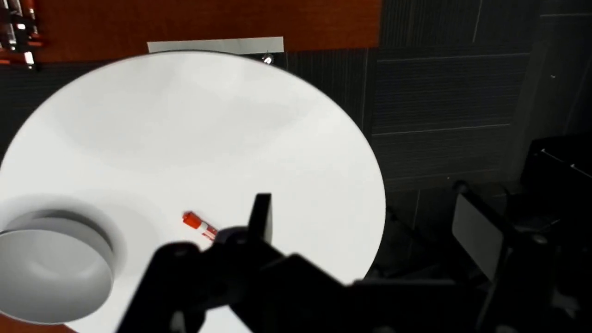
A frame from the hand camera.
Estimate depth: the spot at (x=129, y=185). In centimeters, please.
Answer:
50cm
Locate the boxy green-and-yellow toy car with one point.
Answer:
No boxy green-and-yellow toy car in view
